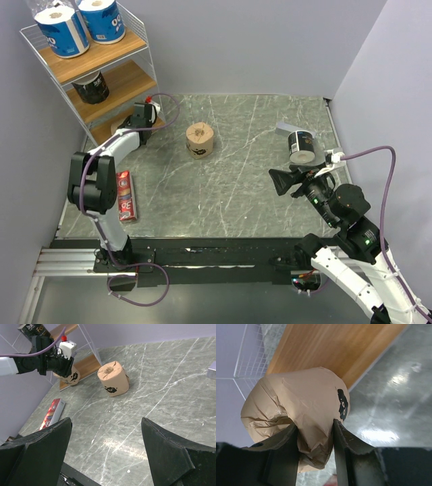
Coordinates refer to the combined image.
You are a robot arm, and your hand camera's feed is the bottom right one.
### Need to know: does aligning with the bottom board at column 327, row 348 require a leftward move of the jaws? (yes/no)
no

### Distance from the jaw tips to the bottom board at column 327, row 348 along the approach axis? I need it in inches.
5.5 inches

